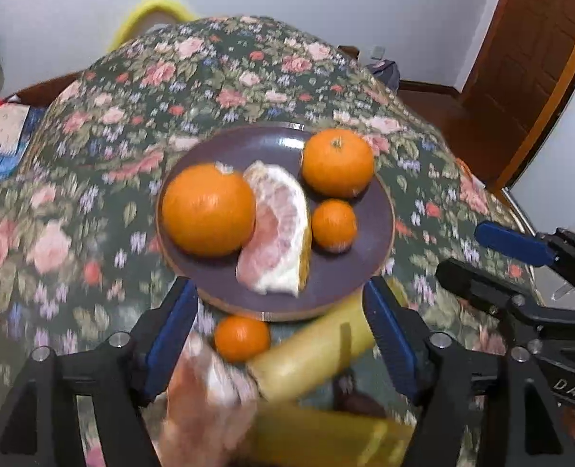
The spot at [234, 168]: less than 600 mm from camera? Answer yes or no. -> yes
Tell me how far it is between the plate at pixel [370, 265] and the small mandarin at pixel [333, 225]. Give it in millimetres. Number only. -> 43
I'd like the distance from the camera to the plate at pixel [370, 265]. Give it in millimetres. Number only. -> 212
